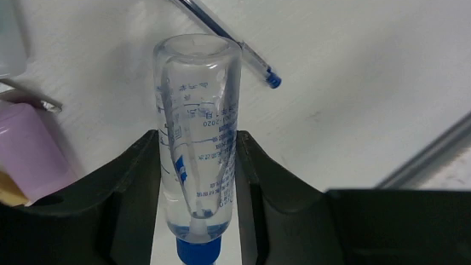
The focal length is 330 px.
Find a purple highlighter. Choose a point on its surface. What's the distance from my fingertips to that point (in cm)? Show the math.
Where the fingertips would meet: at (197, 137), depth ≈ 14.9 cm
Purple highlighter: at (15, 134), depth ≈ 14.3 cm
Ahead = object depth - fingertip depth = 14.3 - 14.9 = -0.6 cm
Right of the fingertips ≈ -7.8 cm
Down from the fingertips ≈ -0.2 cm
Distance = sqrt(ahead^2 + right^2 + down^2) = sqrt((-0.6)^2 + (-7.8)^2 + (-0.2)^2) = 7.8 cm
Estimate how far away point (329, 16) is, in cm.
19.0
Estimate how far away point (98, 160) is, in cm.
18.2
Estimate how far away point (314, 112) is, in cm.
22.1
